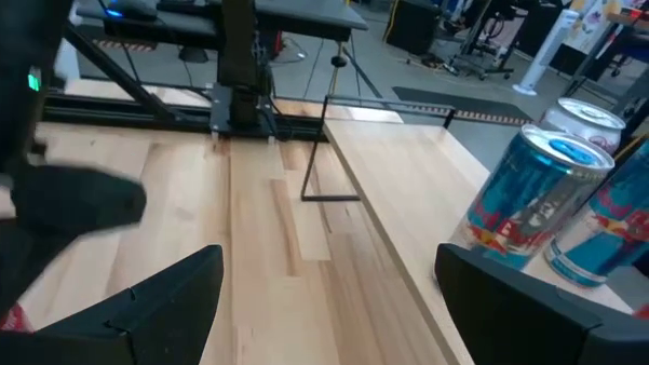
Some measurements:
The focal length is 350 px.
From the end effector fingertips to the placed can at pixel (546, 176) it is 163 millimetres.
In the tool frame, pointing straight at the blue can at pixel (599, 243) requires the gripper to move down.
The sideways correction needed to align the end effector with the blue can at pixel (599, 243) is 239 millimetres to the right.
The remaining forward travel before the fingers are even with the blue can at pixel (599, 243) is 162 millimetres.
